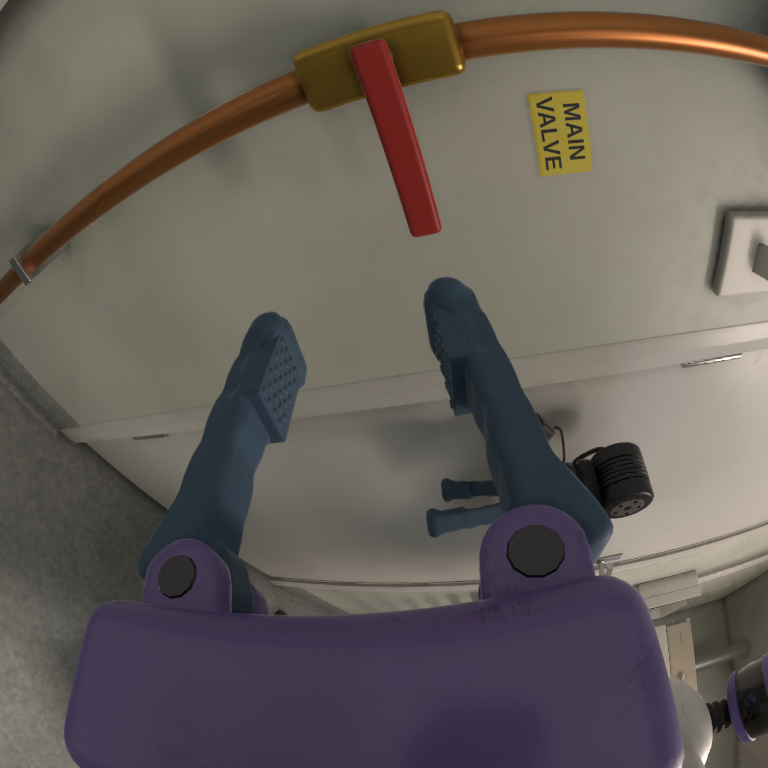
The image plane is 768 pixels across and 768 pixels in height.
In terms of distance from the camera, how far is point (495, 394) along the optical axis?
0.283 feet

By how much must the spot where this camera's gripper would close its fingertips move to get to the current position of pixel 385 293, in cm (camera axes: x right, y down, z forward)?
(0.9, -5.7, 18.3)

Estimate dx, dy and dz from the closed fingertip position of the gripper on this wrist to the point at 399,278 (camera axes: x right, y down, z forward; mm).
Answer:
(20, -67, 171)

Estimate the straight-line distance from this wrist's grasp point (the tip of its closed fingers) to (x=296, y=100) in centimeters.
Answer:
13.7

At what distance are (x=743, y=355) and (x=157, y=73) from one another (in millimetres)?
643

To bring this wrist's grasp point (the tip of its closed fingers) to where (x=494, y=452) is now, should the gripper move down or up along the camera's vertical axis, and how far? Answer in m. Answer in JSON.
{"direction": "down", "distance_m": 0.032}

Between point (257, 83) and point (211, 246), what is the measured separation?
0.14 m

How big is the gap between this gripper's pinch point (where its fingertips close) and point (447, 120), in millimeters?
177

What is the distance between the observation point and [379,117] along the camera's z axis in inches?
5.46

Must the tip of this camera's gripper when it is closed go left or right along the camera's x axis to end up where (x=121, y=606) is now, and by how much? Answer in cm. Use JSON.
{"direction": "left", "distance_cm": 3.5}

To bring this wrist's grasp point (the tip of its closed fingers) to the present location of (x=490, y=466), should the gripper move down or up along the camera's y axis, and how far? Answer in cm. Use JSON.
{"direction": "down", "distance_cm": 3.7}

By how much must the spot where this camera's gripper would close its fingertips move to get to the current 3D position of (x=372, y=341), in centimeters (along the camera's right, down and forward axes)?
(-0.3, -2.1, 22.2)

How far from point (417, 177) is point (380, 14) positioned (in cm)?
13.1

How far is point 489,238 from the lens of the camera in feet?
0.89

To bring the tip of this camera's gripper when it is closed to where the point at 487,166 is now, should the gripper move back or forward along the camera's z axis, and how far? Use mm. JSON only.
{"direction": "forward", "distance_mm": 96}

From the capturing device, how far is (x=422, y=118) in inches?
8.30

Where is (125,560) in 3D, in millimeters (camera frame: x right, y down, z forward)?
(-570, 389, 663)

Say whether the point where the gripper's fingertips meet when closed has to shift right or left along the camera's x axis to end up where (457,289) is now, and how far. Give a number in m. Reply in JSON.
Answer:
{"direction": "right", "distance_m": 0.030}

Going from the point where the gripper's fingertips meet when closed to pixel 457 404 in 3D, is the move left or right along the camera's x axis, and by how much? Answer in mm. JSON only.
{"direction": "right", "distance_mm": 28}

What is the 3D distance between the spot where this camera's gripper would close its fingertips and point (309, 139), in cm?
18.0
